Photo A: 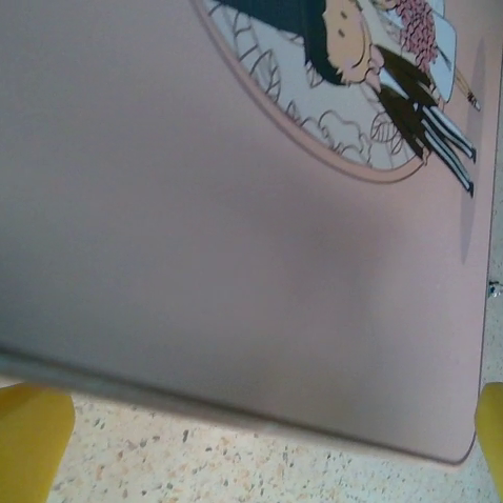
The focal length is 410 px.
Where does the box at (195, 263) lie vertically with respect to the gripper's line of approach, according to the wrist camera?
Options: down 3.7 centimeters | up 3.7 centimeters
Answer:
up 3.7 centimeters
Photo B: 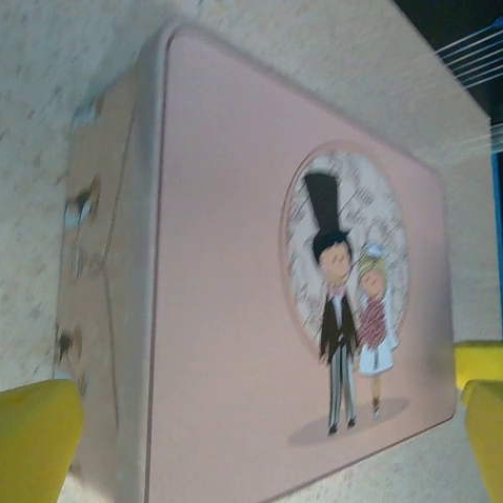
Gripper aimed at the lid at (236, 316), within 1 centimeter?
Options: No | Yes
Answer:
No
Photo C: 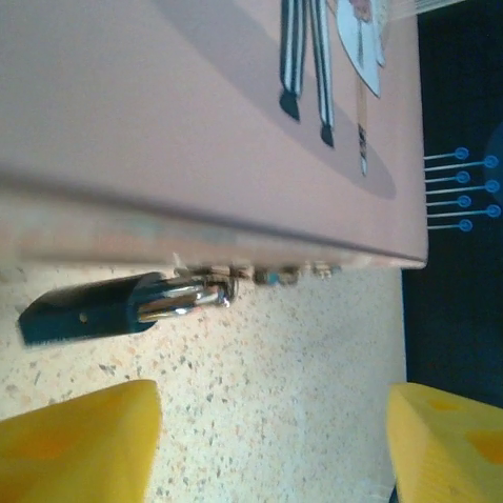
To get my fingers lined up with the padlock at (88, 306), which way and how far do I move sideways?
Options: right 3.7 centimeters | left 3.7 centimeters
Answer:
left 3.7 centimeters
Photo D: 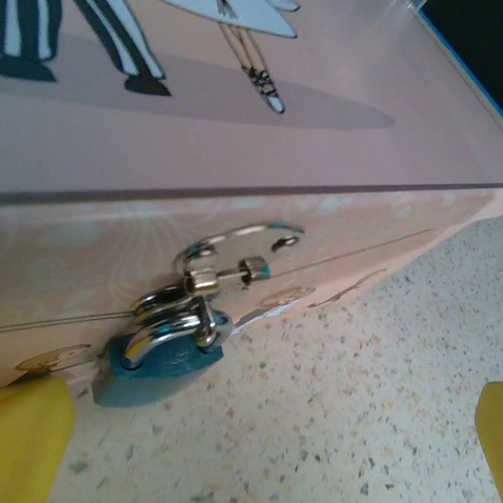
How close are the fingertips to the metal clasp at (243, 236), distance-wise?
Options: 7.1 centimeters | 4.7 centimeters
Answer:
4.7 centimeters
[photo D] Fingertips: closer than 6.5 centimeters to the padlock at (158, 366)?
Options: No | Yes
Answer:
Yes
